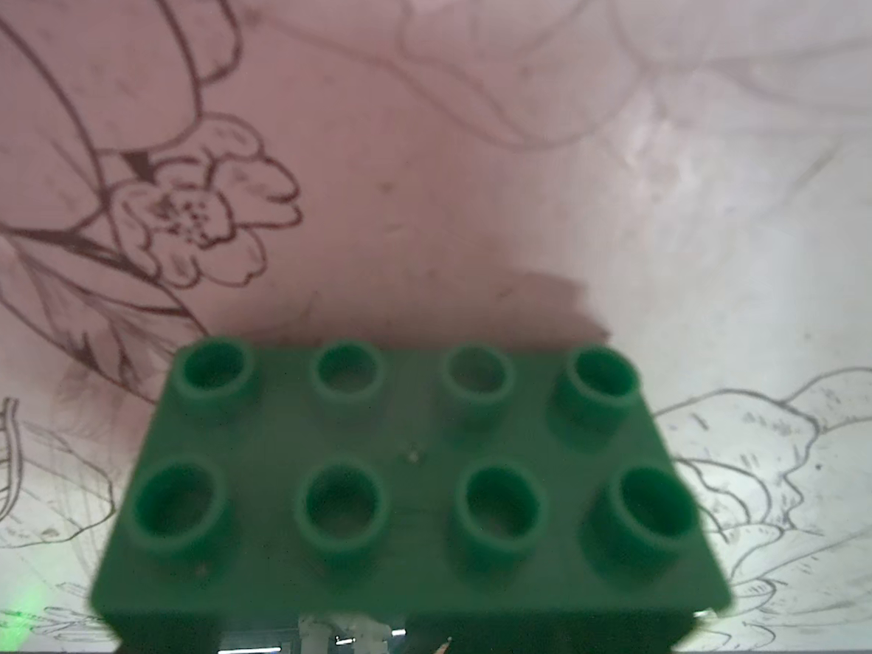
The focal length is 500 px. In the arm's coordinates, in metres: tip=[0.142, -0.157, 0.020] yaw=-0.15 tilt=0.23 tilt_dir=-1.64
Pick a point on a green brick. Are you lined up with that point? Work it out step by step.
Green brick: at (524, 562)
Where the gripper would land: (395, 512)
Gap right in the picture ≈ 0.013 m
Gap up in the picture ≈ 0.046 m, ignoring height (the point only appears below the landing spot because of the viewpoint)
Picture right, in the arm's axes = (cos(yaw), sin(yaw)) = (cos(-0.15), sin(-0.15)) = (0.989, -0.149)
Picture up, in the arm's axes = (-sin(yaw), cos(yaw)) = (0.149, 0.989)
Move = gap right × picture right + gap up × picture up = 0.013 × (0.989, -0.149) + 0.046 × (0.149, 0.989) = (0.020, 0.044) m
Goal = tip + move = (0.142, -0.157) + (0.020, 0.044) = (0.162, -0.113) m
Distance to move = √(0.020² + 0.044²) = 0.048 m
Lined up (within 0.02 m)? 0.048 ≥ 0.02, so no
